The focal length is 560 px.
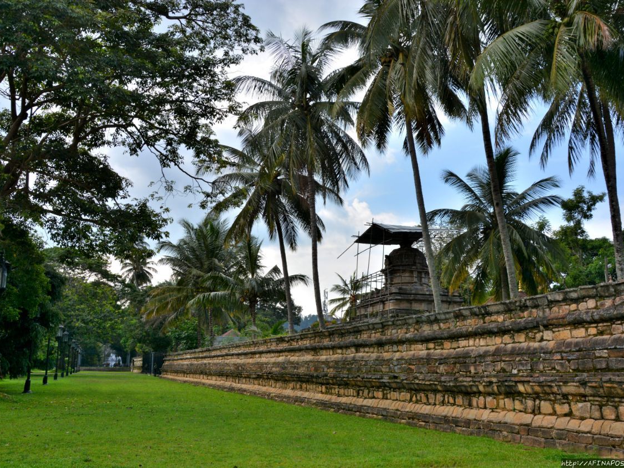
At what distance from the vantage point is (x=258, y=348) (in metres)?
20.3

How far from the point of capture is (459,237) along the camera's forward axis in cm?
2002

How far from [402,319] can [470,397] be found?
247 centimetres

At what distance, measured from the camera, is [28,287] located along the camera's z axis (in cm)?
1547

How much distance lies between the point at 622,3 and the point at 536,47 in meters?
1.82

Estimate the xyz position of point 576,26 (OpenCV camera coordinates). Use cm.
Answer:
(405, -317, 847)

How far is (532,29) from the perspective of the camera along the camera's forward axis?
912 cm

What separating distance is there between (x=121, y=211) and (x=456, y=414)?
884cm

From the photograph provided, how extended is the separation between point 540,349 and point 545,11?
6.39 metres

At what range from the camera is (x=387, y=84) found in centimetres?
1330

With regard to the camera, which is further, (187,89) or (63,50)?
(187,89)

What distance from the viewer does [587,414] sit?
263 inches

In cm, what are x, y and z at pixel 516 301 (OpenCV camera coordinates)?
(295, 97, 801)

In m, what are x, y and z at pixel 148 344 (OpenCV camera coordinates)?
(-15.91, 10.79, 54.56)

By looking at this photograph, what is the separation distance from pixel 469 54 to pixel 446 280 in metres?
11.3

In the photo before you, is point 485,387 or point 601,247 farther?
point 601,247

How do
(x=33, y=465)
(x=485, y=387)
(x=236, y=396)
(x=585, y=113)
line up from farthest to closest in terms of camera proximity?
1. (x=236, y=396)
2. (x=585, y=113)
3. (x=485, y=387)
4. (x=33, y=465)

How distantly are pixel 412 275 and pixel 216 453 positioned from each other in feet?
50.4

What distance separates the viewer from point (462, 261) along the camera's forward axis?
20303 mm

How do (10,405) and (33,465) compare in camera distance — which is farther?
(10,405)

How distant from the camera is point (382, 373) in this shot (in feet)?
37.5

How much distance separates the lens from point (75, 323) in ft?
170

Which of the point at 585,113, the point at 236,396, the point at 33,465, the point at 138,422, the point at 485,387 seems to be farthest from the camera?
the point at 236,396
